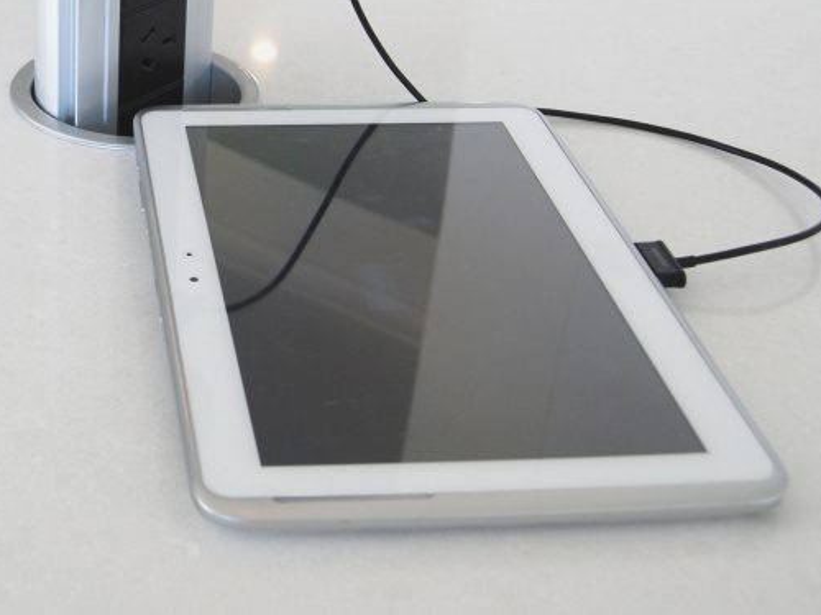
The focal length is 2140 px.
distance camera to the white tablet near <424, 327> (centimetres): 76.0
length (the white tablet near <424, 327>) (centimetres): 24.5
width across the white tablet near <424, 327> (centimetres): 15.9
